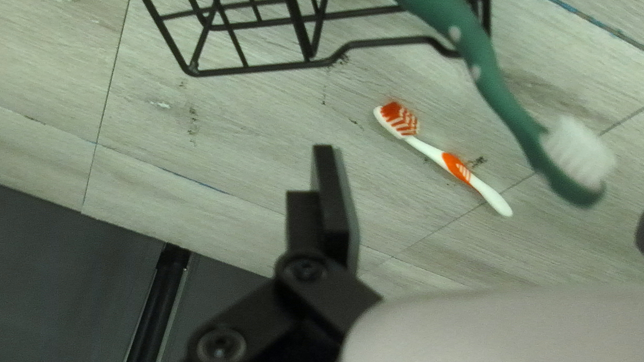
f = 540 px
Which is nearer in depth, the surface at [619, 37] or the surface at [339, 230]? Answer in a sentence.
Checking the surface at [619, 37] against the surface at [339, 230], the one with less depth is the surface at [339, 230].

how far away is the surface at [325, 55] from the camera in this shot
Roughly is fine. Answer in a sentence.
The image puts the surface at [325, 55] at a depth of 0.34 meters.

How far from the camera would you say the surface at [351, 252] is? Roughly is fine. Answer in a sentence.
The range from the camera to the surface at [351, 252] is 0.12 meters.

Check whether the distance from the camera to the surface at [162, 184] exceeds 1 meter. Write 1 for yes and 0 for no.
0

Need depth of the surface at [625, 305] from the camera. Roughly is fine. Answer in a sentence.
The distance from the camera to the surface at [625, 305] is 0.08 meters.

If I'm looking through this camera, how far away is the surface at [333, 302]? Roughly is fine. Answer in a sentence.
Measured from the camera, the surface at [333, 302] is 0.10 meters away.

How far is the surface at [333, 302] away from the surface at [162, 184]? Roughly is fine. Answer in a sentence.
The straight-line distance between the surface at [333, 302] and the surface at [162, 184] is 0.43 meters.

How long would a straight line from the surface at [351, 252] to the surface at [625, 305] be? Roughly is fine. Answer in a sentence.
The surface at [625, 305] lies at a distance from the surface at [351, 252] of about 0.05 meters.

